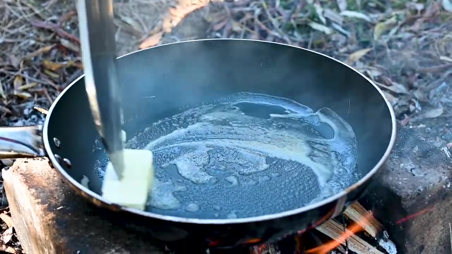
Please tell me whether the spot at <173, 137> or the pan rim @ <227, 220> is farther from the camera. I'd go with the spot at <173, 137>.
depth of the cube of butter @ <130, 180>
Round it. Looks like 46 cm.
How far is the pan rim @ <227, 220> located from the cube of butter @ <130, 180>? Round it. Looks like 10 cm.
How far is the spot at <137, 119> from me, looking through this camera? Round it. Roughly 64 cm from the viewpoint.
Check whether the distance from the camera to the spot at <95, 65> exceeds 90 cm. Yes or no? No.
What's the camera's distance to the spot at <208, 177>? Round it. Somewhere near 55 cm.
